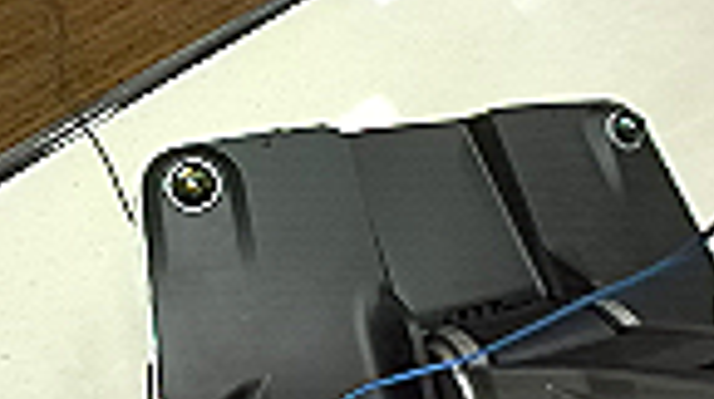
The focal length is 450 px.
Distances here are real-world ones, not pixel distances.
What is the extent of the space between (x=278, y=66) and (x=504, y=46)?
0.475 m

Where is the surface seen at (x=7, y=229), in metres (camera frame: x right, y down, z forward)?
(-0.505, 0.043, 0.619)

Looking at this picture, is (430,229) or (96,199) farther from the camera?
(96,199)

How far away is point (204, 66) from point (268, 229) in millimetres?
483

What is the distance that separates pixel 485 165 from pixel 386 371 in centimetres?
29.0

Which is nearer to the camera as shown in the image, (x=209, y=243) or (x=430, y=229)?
(x=209, y=243)

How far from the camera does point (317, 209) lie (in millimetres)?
456

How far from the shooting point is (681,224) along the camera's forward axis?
57.9 cm

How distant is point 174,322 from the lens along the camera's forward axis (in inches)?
15.29

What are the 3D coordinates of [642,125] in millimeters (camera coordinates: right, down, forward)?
(369, -96, 600)

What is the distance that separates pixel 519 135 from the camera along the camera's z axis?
561 mm

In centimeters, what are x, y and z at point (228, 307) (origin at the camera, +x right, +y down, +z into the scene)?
(-11.8, 10.0, 40.3)

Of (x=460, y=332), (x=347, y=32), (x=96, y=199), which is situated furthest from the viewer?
(x=347, y=32)

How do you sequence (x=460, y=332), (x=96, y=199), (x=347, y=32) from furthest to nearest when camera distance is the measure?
1. (x=347, y=32)
2. (x=96, y=199)
3. (x=460, y=332)

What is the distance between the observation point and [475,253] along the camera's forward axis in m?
0.511

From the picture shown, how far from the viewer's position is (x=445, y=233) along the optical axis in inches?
20.23

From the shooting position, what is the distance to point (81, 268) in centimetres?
63.6

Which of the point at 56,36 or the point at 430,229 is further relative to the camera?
the point at 56,36

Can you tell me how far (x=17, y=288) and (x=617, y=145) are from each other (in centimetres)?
84.0

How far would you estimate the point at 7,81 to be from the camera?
0.674m

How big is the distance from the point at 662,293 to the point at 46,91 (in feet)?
2.947

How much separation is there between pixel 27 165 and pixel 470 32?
849mm

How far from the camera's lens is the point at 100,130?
714 millimetres
